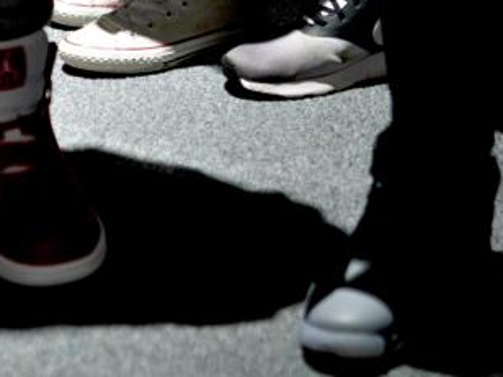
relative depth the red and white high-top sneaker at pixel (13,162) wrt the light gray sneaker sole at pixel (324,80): -1.1 feet
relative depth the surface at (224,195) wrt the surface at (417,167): 0.9 feet
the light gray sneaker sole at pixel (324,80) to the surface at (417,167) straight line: 1.6 feet
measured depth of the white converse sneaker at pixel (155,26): 6.7 feet
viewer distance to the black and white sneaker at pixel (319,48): 6.5 feet
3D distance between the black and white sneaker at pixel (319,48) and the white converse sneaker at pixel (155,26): 0.7 feet
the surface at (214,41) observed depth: 6.8 feet
